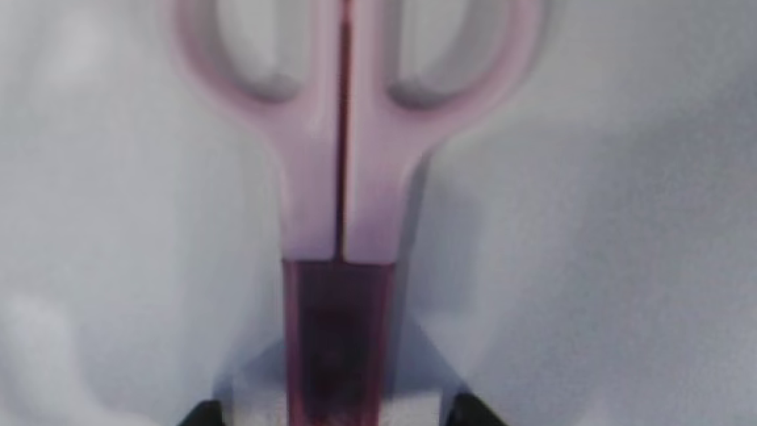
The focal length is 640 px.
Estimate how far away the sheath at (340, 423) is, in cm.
11.5
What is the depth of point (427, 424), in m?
0.119
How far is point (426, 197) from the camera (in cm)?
10.3
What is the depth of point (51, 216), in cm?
10.8
